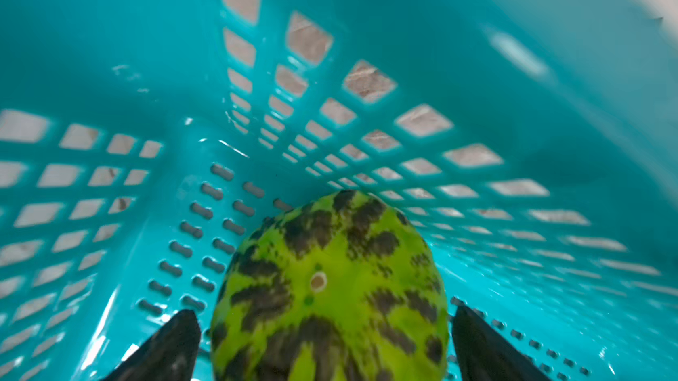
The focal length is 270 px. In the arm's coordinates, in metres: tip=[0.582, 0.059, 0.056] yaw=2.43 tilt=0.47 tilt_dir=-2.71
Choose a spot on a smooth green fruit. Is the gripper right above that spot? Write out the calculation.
Smooth green fruit: at (329, 318)
Going straight down, the gripper lands at: (326, 322)
Gap right in the image: about -0.004 m
Gap up in the image: about 0.014 m
Image right, in the arm's axes = (cos(yaw), sin(yaw)) = (cos(2.43), sin(2.43)) = (-0.757, 0.653)
Image up, in the arm's axes = (-sin(yaw), cos(yaw)) = (-0.653, -0.757)
Move = gap right * image right + gap up * image up = -0.004 * (-0.757, 0.653) + 0.014 * (-0.653, -0.757) = (-0.006, -0.013) m
Goal = tip + move = (0.582, 0.059) + (-0.006, -0.013) = (0.576, 0.046) m
Length of the move = sqrt((-0.006)^2 + (-0.013)^2) = 0.014 m
Lined up (within 0.02 m)? 0.014 < 0.02, so yes
